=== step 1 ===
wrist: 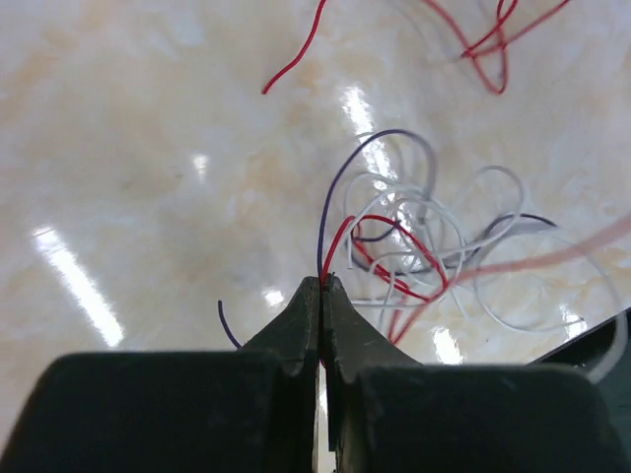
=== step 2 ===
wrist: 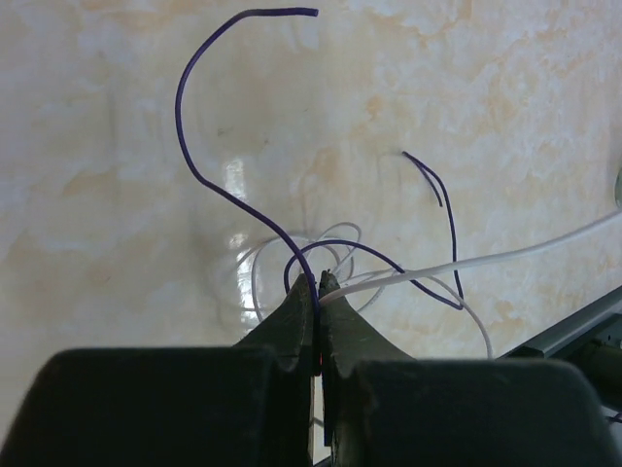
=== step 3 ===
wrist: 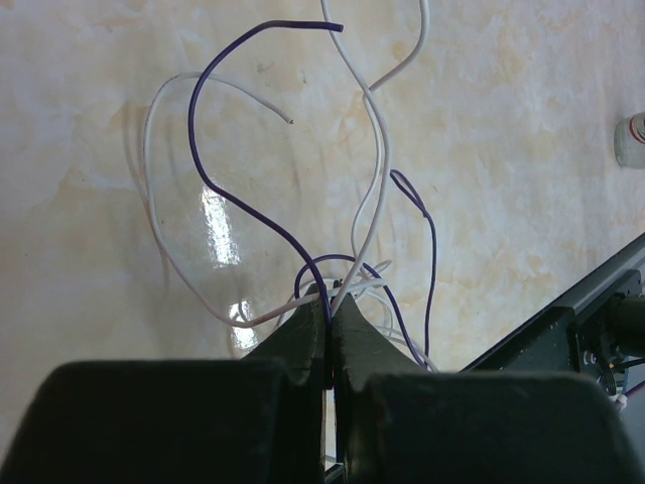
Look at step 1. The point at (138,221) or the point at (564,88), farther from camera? The point at (564,88) is farther.
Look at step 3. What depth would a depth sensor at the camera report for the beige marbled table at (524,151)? 12.7 in or so.
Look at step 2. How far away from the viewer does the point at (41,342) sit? Roughly 5.8 in.
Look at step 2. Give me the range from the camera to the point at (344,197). Maybe 8.7 in.
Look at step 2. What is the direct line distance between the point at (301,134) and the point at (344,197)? I'd say 1.7 in.
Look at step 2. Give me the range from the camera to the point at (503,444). Estimated at 1.1 in.
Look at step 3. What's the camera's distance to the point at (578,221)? Its depth is about 15.4 in.
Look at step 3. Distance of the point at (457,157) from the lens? Close to 10.4 in.
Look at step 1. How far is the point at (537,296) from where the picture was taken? 9.2 in from the camera.
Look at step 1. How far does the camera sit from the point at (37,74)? That's 6.0 in.
